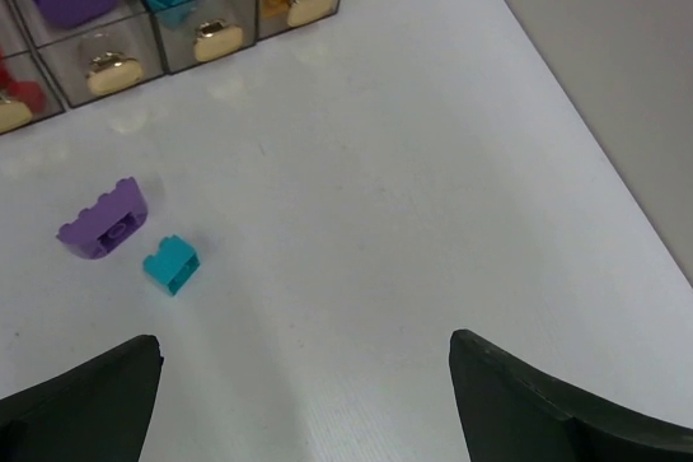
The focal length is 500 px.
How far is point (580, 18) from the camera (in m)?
0.402
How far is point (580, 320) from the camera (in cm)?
38.6
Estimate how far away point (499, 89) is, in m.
0.435
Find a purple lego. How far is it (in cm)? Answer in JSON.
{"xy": [103, 224], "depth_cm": 32.8}
